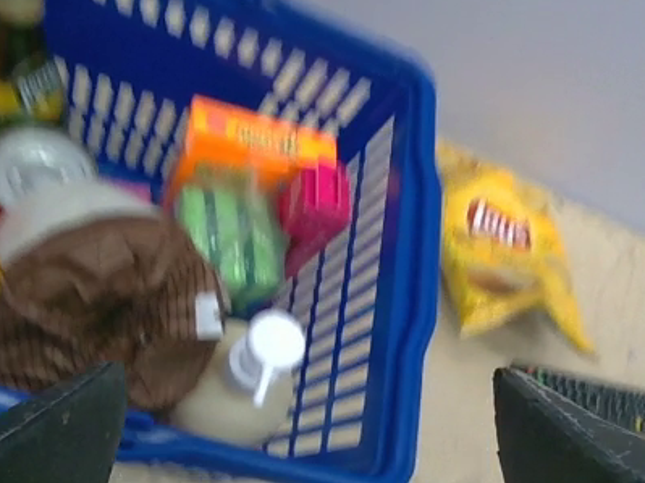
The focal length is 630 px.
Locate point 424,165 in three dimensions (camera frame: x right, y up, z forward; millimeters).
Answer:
(63, 46, 388)

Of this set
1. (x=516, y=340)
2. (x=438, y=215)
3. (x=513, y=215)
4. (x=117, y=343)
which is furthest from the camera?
(x=513, y=215)

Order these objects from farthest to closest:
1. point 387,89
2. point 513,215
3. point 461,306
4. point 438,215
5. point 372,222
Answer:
1. point 513,215
2. point 461,306
3. point 387,89
4. point 372,222
5. point 438,215

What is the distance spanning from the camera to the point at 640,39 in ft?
1.88

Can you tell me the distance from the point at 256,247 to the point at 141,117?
15.6cm

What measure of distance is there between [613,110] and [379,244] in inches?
15.66

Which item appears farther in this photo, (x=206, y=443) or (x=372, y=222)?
(x=372, y=222)

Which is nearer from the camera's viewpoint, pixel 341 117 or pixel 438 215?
pixel 438 215

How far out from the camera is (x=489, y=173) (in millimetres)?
685

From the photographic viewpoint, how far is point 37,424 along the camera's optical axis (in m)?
0.10

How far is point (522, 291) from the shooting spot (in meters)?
0.55

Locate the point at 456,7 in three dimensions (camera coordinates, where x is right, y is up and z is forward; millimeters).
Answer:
(123, 214, 584)

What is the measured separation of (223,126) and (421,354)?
20.2 centimetres

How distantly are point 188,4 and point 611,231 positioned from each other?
0.59m

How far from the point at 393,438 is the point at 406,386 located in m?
0.03

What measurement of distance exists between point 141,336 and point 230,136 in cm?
15.2

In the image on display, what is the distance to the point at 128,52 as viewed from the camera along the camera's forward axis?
432mm

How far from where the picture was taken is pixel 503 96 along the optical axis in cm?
65.5

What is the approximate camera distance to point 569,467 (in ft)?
0.32

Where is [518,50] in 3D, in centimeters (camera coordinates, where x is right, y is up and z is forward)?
(18.8, 18.3, 60.9)

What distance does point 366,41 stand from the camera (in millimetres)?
419

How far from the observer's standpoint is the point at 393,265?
1.170ft
